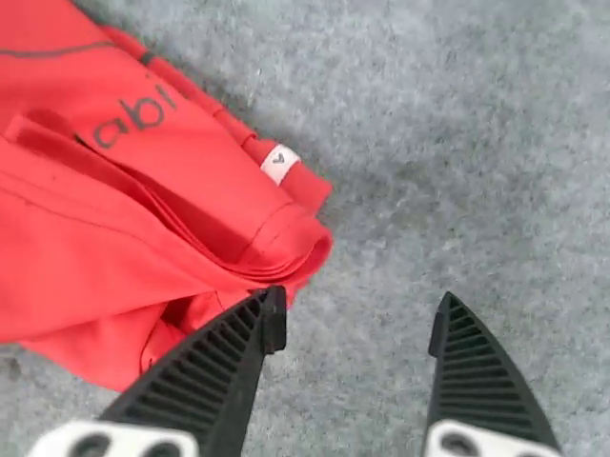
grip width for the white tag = 1.4cm
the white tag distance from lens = 17.5cm
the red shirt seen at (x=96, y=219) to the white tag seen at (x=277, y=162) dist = 7.1cm
